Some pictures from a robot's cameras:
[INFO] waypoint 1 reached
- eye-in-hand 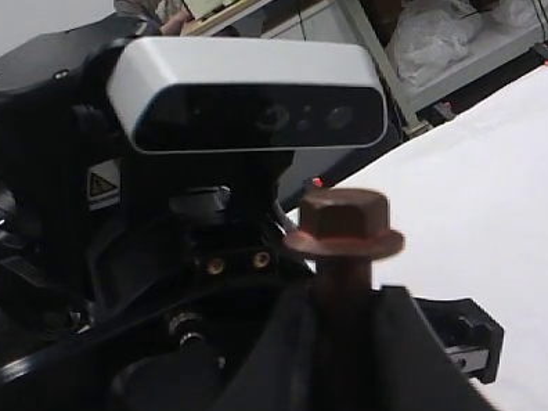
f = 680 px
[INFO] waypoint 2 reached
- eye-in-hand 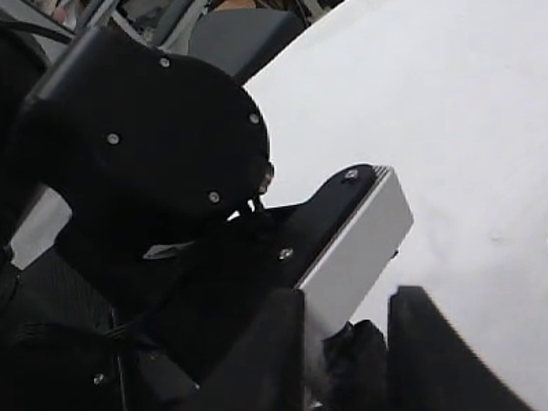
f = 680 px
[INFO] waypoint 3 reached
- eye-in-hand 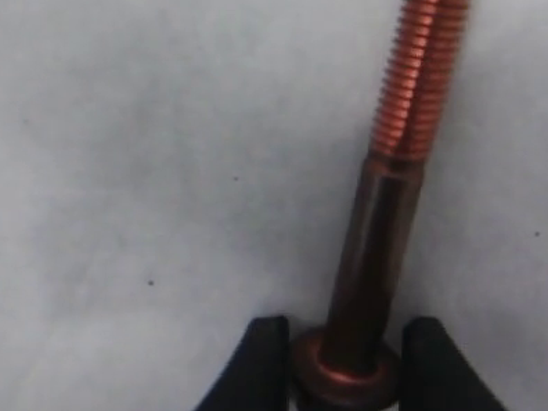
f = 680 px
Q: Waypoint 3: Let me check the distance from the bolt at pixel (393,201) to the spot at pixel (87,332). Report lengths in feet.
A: ~0.2ft
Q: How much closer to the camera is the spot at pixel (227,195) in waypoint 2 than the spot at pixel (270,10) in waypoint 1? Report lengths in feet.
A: 9.2ft
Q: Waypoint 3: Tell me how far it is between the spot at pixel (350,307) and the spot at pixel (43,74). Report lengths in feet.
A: ~0.2ft
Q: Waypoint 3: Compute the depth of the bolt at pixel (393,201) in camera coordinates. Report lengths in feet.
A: ~0.3ft
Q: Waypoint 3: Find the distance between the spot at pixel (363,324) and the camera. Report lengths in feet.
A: ~0.3ft
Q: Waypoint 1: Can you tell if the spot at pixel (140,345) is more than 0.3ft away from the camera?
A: Yes
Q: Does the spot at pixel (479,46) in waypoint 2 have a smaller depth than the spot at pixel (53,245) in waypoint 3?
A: No
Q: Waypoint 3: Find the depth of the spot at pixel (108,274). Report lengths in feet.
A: ~0.4ft
